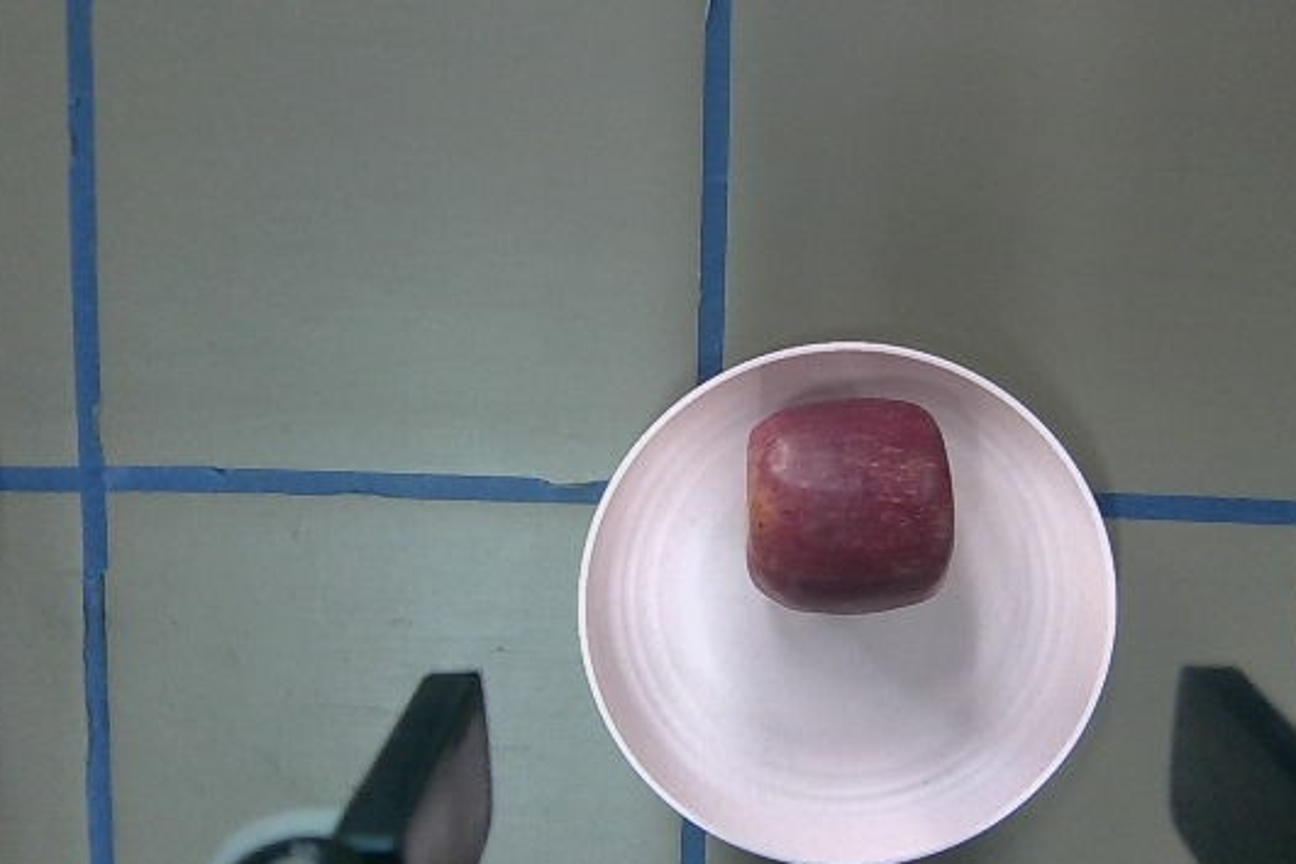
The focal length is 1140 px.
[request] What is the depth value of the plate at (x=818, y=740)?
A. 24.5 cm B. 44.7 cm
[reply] B. 44.7 cm
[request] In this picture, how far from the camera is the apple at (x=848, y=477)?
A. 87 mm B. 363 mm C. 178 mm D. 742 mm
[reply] B. 363 mm
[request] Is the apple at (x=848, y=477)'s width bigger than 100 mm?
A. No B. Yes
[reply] A. No
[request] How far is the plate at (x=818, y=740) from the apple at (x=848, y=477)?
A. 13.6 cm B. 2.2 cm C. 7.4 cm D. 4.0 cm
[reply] A. 13.6 cm
